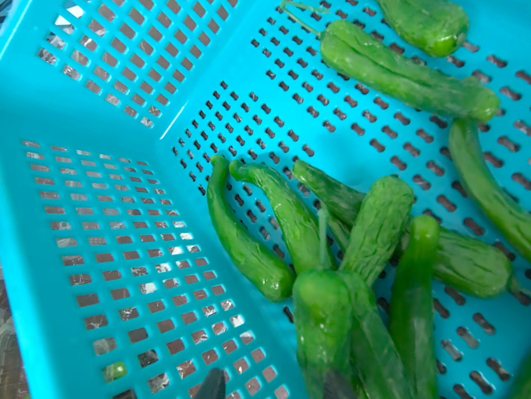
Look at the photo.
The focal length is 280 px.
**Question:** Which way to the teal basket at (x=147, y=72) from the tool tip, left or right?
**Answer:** left

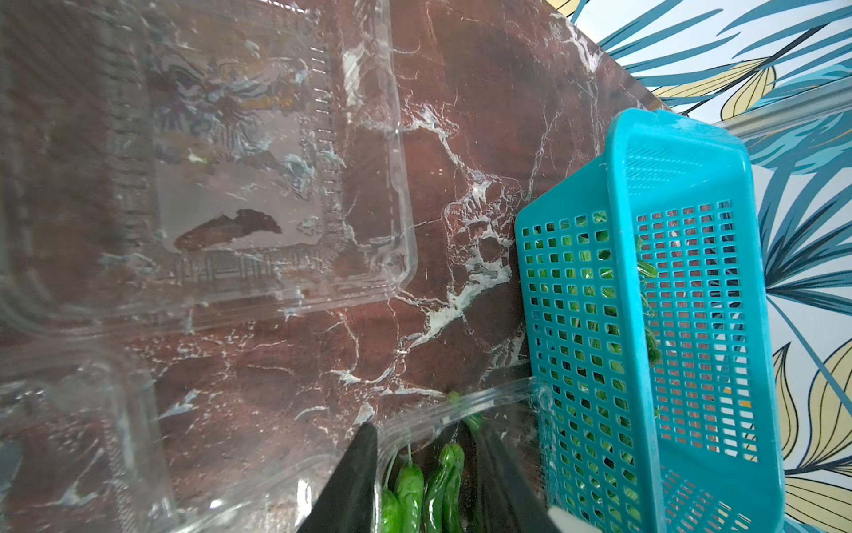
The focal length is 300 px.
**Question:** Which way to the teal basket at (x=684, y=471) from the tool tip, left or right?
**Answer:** right

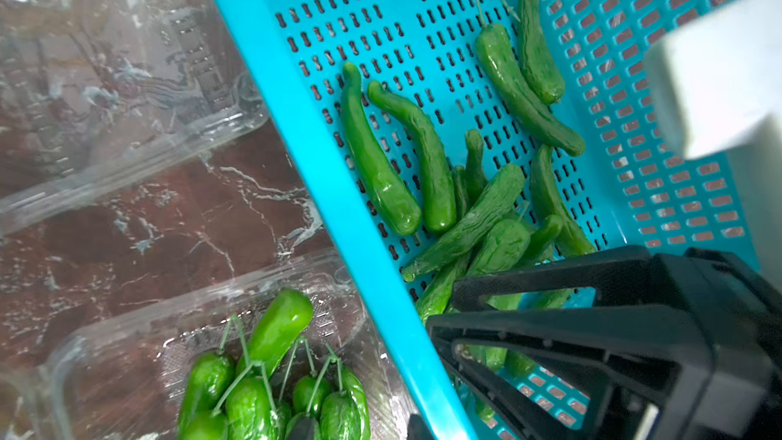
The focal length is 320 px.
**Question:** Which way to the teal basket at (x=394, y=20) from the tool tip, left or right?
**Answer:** right

